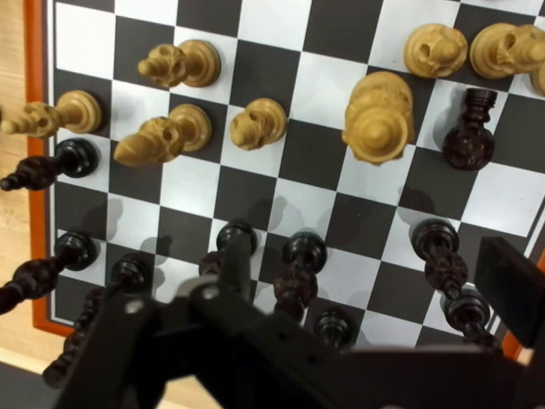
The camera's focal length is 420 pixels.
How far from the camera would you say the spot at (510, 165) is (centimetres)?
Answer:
The camera is 23.8 centimetres from the spot at (510, 165).
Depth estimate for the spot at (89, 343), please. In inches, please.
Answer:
Somewhere near 3.7 inches.
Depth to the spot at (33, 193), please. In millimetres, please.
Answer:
The spot at (33, 193) sits about 328 millimetres away.
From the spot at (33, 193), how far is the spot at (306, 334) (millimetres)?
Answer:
I'd say 307 millimetres.
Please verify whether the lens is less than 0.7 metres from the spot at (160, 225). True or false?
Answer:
True.
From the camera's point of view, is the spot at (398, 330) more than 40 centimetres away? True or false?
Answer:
False.
